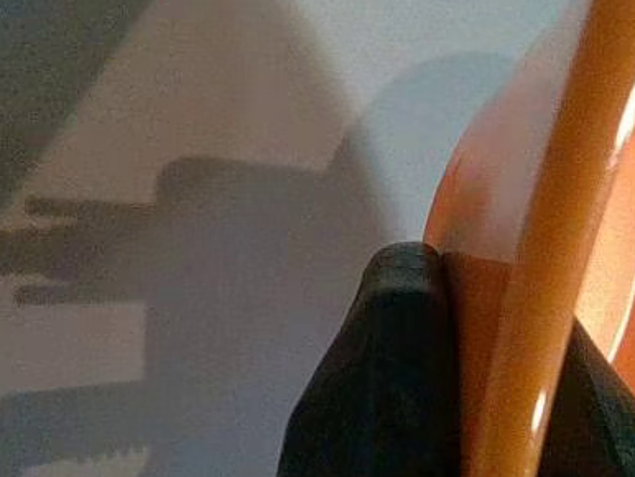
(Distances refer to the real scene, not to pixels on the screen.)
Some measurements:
[request] how far away is the point at column 111, row 28 from the point at column 99, row 382
No need to be exact.
[reply] Approximately 8 cm.
[request] Work out how far the point at column 229, row 92 is from the camera's viewpoint. No need to be exact.
[reply] Approximately 17 cm.
[request] So how far away from us is the point at column 99, row 382 in this picture? No need to be exact.
[reply] Approximately 14 cm.
[request] how far the point at column 229, row 92 from the point at column 147, row 438
No need to be exact.
[reply] Approximately 8 cm.
